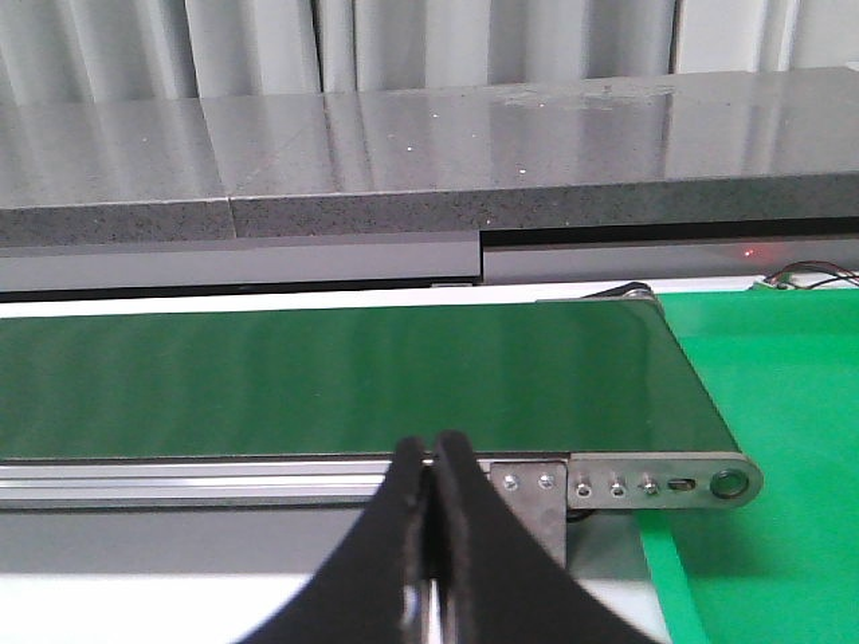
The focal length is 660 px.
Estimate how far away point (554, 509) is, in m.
0.30
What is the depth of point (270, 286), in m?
0.63
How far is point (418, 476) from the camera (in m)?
0.10
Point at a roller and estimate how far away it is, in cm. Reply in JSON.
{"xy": [732, 485], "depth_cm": 28.8}
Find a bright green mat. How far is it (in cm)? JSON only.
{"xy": [772, 404], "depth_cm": 42.3}
